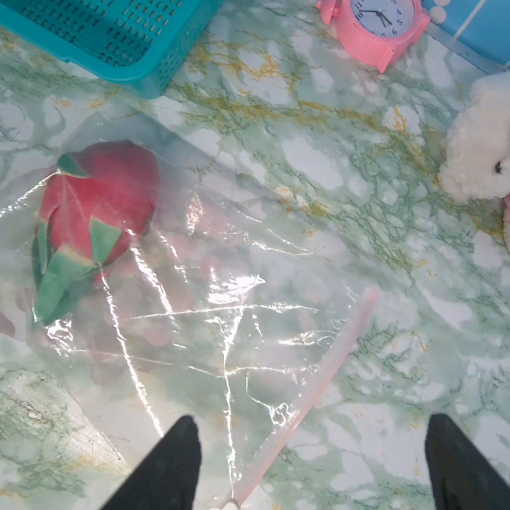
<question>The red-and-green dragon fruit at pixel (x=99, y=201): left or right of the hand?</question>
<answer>The red-and-green dragon fruit at pixel (x=99, y=201) is positioned to the gripper's left.</answer>
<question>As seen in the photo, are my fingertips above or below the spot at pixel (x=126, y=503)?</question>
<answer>In the photo, the fingertips are above the spot at pixel (x=126, y=503).</answer>
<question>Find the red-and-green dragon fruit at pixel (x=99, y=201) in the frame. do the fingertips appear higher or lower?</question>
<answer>The fingertips are lower in the frame.</answer>
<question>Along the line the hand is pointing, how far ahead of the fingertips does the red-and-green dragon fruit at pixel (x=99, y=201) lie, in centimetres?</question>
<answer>Moving straight along its axis, the tool tip reaches the level of the red-and-green dragon fruit at pixel (x=99, y=201) after 23.2 centimetres.</answer>
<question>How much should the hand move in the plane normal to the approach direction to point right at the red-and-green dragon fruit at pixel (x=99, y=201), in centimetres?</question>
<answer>To line the gripper up with the red-and-green dragon fruit at pixel (x=99, y=201) in its own frame, it should move 18.6 centimetres to the left and 3.0 centimetres down.</answer>
